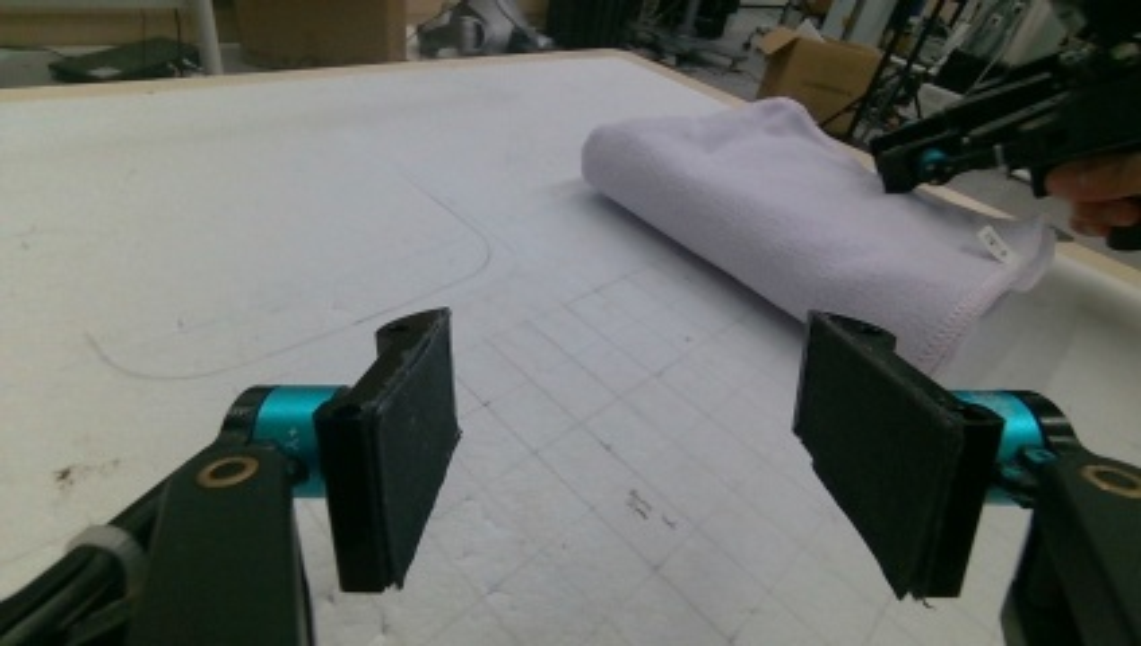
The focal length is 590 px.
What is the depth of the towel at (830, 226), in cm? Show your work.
Real span ≈ 17.8 cm
Endpoints: (619, 123), (991, 305)
Span in pixels = sqrt((991 - 619)^2 + (305 - 123)^2) = 414 px
Distance = focal length * real span / span in pixels = 590 * 17.8 / 414 = 25.4 cm
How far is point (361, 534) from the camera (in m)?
0.068
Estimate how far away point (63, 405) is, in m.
0.157
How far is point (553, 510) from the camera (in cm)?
16.1
